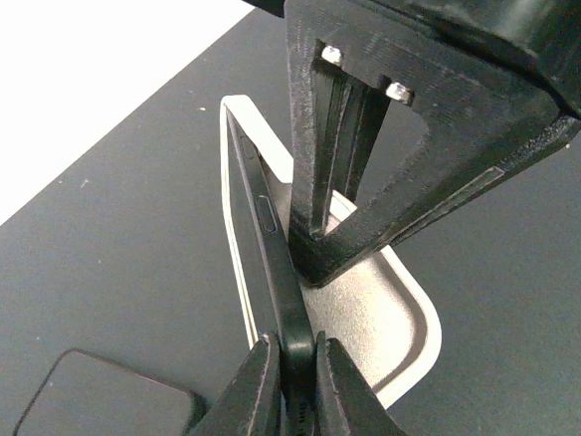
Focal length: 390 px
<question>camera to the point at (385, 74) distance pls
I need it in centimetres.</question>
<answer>approx. 8.1 centimeters</answer>
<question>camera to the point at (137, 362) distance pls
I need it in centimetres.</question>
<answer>approx. 29.6 centimeters</answer>
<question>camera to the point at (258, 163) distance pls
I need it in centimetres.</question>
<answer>approx. 13.7 centimeters</answer>
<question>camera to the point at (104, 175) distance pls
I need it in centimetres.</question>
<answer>approx. 49.6 centimeters</answer>
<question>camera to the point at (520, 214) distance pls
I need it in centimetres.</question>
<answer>approx. 25.0 centimeters</answer>
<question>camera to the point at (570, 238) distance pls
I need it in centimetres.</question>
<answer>approx. 22.8 centimeters</answer>
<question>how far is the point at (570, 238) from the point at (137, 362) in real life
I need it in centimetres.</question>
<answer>approx. 30.8 centimeters</answer>
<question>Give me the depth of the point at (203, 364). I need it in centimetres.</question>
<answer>approx. 27.3 centimeters</answer>
